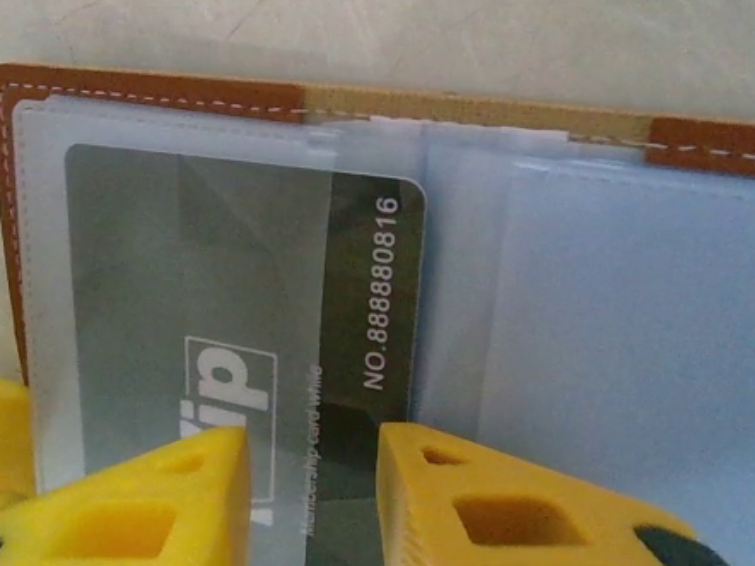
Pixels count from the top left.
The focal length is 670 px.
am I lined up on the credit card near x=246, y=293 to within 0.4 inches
no
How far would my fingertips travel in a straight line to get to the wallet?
about 2 inches
